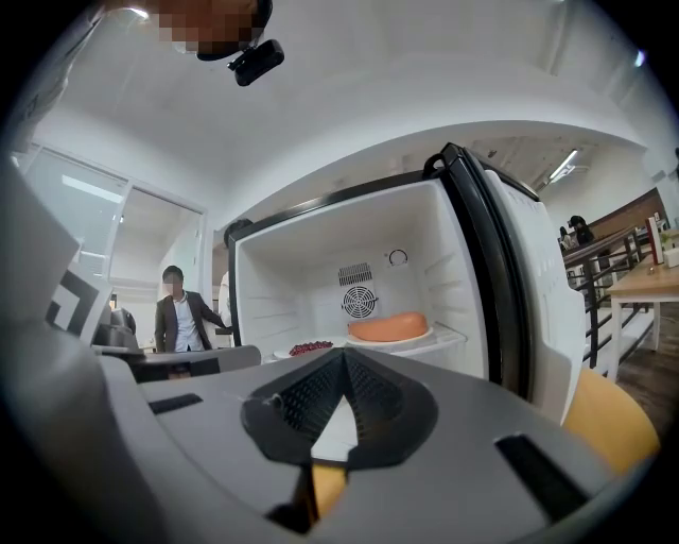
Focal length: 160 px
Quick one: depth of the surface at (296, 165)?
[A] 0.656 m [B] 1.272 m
[B] 1.272 m
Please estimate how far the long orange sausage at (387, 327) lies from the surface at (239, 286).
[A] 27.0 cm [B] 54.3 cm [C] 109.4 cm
[A] 27.0 cm
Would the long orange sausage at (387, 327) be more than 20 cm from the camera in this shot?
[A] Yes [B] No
[A] Yes
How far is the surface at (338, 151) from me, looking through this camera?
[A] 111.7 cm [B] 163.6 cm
[A] 111.7 cm
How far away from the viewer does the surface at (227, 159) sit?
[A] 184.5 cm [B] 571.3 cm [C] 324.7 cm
[A] 184.5 cm
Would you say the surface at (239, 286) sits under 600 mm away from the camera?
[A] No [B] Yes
[B] Yes
